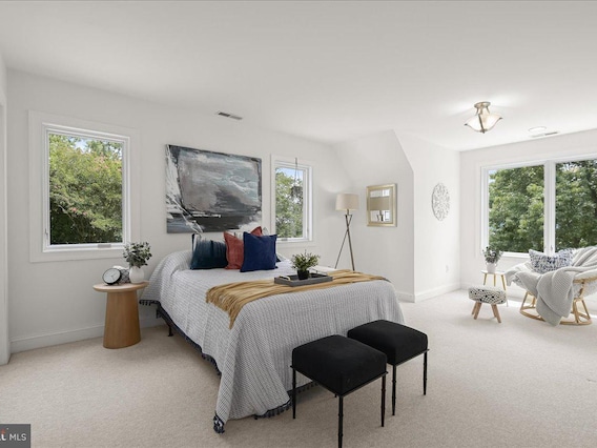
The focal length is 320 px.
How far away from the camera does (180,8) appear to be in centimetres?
207

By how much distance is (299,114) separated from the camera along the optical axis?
402cm

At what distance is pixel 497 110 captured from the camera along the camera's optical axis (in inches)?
150

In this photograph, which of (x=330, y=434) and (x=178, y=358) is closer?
(x=330, y=434)

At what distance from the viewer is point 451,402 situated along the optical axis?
87.1 inches

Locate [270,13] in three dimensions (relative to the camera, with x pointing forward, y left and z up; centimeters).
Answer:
(211, 18, 138)

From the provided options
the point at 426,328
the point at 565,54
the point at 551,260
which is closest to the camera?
the point at 565,54

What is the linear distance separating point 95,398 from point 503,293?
4272mm

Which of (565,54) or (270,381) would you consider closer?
(270,381)

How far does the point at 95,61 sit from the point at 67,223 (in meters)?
1.61

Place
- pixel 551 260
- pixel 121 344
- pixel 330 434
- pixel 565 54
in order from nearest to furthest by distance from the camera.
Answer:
1. pixel 330 434
2. pixel 565 54
3. pixel 121 344
4. pixel 551 260

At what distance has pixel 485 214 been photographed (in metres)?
5.79

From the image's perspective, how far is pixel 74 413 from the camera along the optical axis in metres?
2.03

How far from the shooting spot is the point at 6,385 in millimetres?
2343

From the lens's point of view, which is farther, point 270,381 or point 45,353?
point 45,353

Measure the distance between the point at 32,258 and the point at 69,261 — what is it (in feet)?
0.97

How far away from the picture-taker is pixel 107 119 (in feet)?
11.1

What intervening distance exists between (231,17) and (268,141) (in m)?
2.52

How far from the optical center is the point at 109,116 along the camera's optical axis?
3388 millimetres

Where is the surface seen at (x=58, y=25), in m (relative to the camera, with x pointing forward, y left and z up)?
(2.24, 1.68, 1.39)

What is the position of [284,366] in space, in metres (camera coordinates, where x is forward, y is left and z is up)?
(2.09, 0.09, -0.92)

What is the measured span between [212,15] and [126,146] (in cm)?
201

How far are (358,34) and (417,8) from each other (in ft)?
1.40
